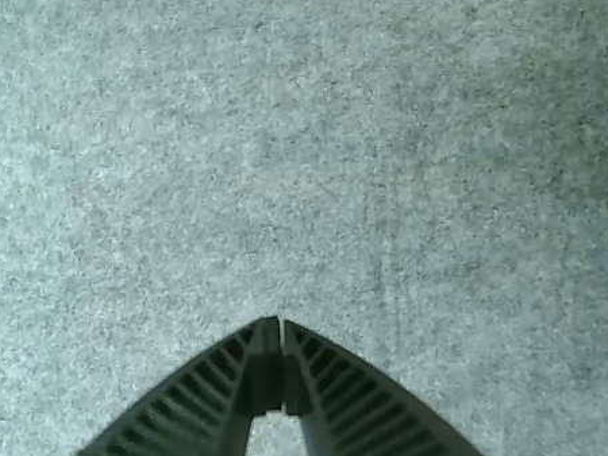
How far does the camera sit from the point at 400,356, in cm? The camera is 28.5 centimetres from the point at 400,356.
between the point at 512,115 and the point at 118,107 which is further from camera That's the point at 118,107.
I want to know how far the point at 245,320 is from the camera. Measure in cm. Estimated at 30.7 centimetres.
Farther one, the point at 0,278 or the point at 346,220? The point at 0,278 is the more distant one.
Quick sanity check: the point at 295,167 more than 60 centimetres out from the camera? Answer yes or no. no
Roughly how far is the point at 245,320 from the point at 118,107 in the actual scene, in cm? Somewhere around 13.4 centimetres.
